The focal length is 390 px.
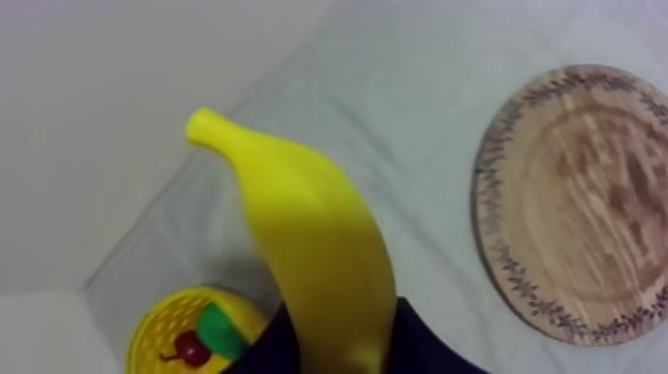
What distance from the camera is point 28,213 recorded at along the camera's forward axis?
35.7 centimetres

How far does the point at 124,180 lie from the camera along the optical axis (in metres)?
0.444

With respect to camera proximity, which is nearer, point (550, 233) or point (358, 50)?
point (550, 233)

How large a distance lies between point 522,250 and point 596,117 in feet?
0.596

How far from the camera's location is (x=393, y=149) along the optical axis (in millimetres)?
438

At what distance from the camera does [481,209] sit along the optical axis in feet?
1.302

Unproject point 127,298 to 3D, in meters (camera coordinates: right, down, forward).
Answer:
(-0.341, 0.179, 0.553)

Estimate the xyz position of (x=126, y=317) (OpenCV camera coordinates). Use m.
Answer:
(-0.345, 0.212, 0.549)

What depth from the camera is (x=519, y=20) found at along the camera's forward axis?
1.329 ft

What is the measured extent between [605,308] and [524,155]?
8.07 inches

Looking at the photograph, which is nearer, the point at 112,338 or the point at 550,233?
the point at 550,233

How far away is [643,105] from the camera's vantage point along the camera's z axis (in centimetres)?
34.8

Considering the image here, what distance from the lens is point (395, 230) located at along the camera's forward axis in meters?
0.431

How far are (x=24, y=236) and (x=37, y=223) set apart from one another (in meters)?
0.029

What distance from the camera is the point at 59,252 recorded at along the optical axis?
0.436m

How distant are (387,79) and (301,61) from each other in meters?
0.115

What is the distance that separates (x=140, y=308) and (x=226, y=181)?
0.265 meters

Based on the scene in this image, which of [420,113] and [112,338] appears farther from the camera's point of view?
[112,338]

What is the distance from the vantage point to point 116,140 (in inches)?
15.36

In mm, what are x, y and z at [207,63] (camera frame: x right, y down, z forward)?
(-142, -143, 400)

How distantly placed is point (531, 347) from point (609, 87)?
0.322m
